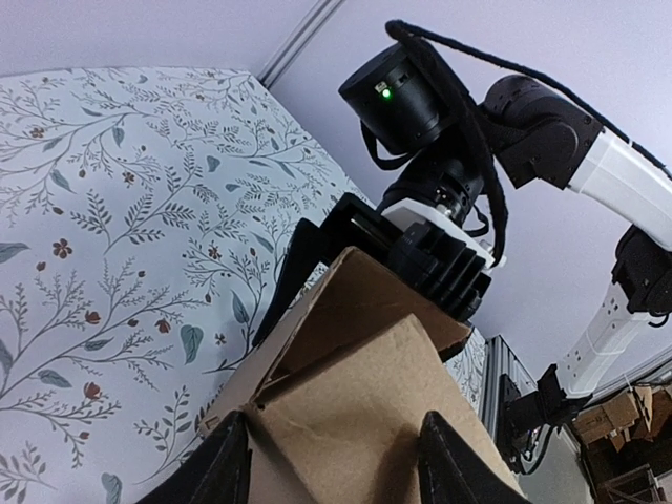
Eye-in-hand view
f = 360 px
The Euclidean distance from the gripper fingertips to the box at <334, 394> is 1.3 cm.
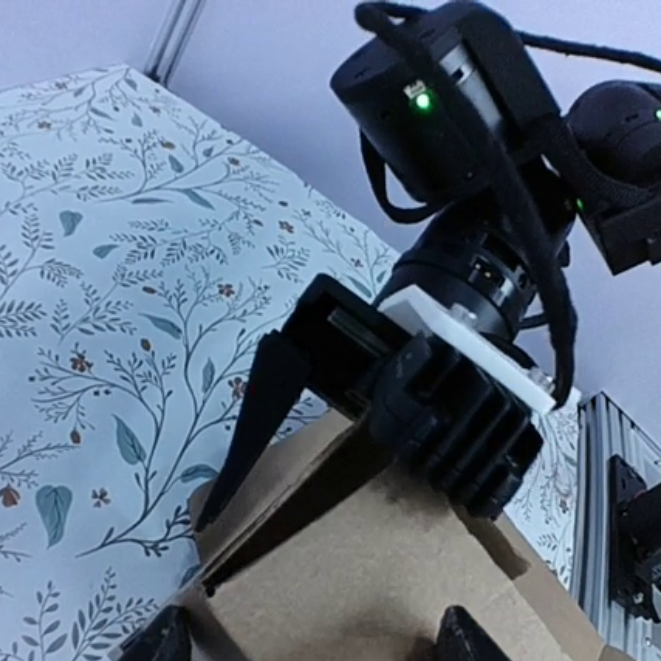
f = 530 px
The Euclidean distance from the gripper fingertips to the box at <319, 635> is 0.8 cm.
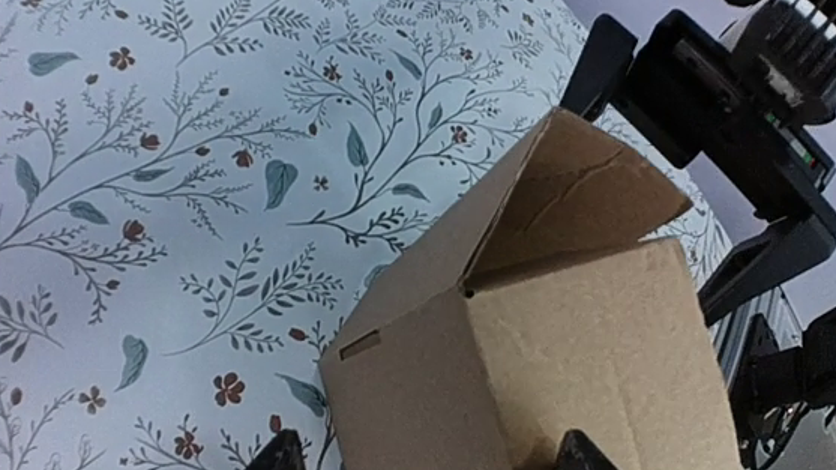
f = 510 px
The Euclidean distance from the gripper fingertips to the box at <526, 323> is 3.5 cm.
